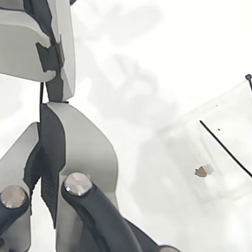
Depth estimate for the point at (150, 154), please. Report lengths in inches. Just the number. 13.3
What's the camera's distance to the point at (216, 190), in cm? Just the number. 32.2
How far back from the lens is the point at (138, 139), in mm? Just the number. 341
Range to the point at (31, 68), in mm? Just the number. 90
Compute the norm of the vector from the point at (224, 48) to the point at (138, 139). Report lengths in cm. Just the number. 14.5
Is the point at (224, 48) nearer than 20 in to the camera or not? yes
